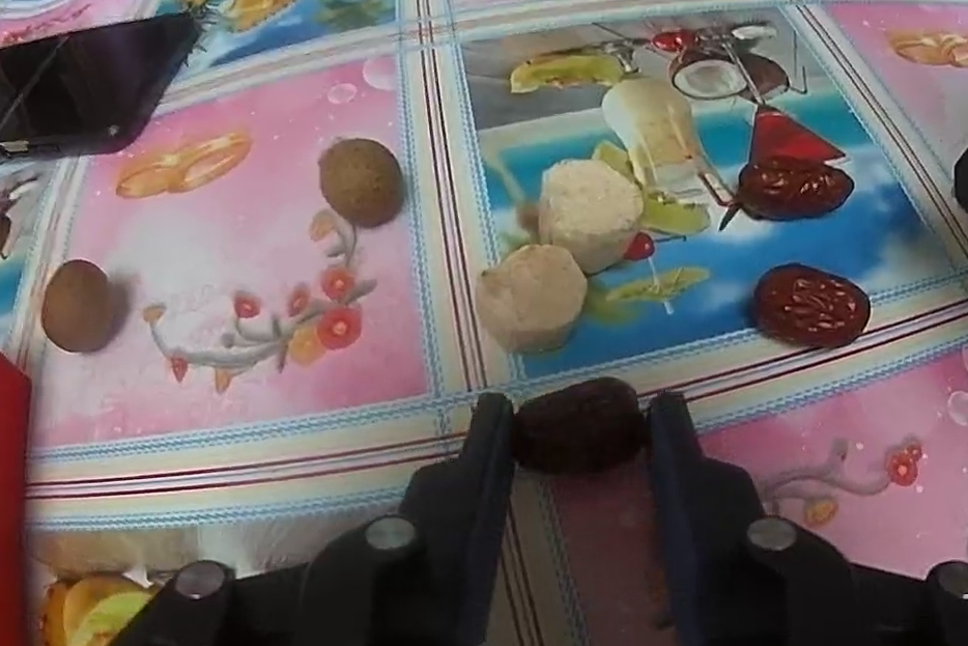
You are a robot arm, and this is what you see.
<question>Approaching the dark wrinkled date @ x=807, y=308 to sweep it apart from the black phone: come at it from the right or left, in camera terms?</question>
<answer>left</answer>
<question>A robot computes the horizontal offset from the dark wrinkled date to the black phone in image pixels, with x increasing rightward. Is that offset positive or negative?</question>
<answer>negative</answer>
